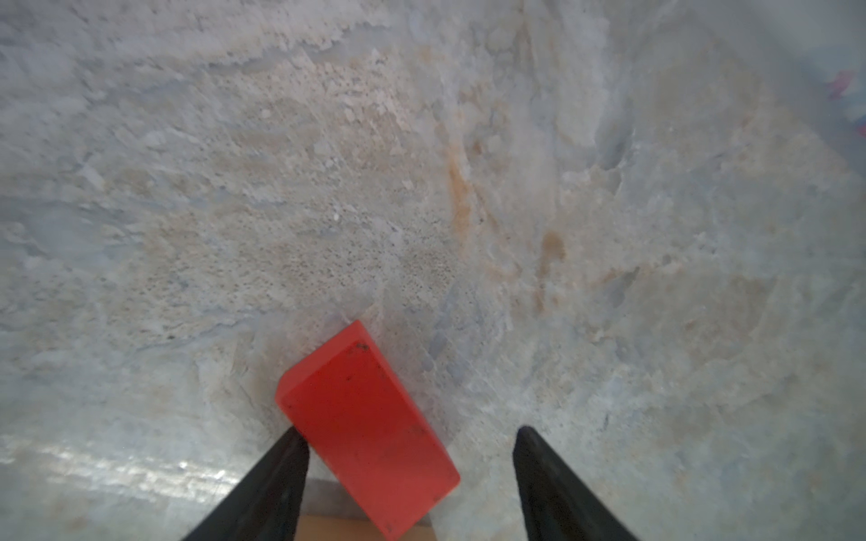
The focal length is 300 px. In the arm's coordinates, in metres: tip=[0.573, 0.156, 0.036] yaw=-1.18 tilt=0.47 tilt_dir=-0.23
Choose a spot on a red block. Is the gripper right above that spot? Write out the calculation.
Red block: pixel (344, 399)
Spot straight below the gripper: (416, 443)
Offset right in the image ≈ -0.022 m
Offset up in the image ≈ 0.017 m
Image right, in the arm's axes = (cos(yaw), sin(yaw)) = (cos(-1.18), sin(-1.18)) = (0.381, -0.925)
Image up, in the arm's axes = (-sin(yaw), cos(yaw)) = (0.925, 0.381)
Move = offset right × image right + offset up × image up = -0.022 × (0.381, -0.925) + 0.017 × (0.925, 0.381) = (0.007, 0.027) m
Target = tip + move = (0.573, 0.156) + (0.007, 0.027) = (0.580, 0.183) m
Distance to move = √(0.007² + 0.027²) = 0.028 m
Lined up (within 0.02 m)? 0.028 ≥ 0.02, so no
